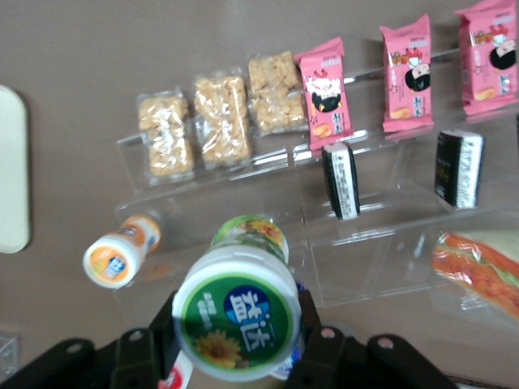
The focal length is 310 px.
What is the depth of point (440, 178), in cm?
34.5
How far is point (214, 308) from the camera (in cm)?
12.6
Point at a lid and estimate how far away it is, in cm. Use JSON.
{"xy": [238, 324], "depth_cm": 12.7}
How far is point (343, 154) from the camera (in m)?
0.31
